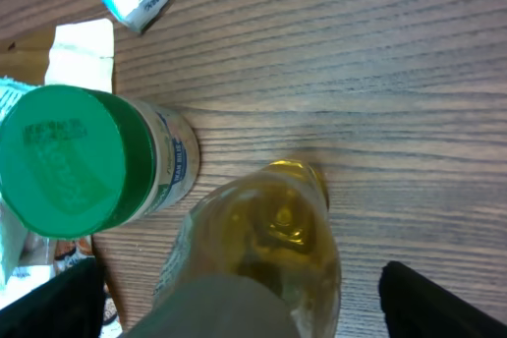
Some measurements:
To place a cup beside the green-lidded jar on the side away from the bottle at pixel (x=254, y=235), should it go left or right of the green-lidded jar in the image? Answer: Left
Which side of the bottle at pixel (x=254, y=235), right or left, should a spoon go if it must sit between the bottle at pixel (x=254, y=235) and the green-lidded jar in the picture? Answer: Left
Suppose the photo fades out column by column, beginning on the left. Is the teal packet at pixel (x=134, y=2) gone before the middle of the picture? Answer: Yes
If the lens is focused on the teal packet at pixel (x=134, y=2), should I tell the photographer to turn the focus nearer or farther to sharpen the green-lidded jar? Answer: Nearer
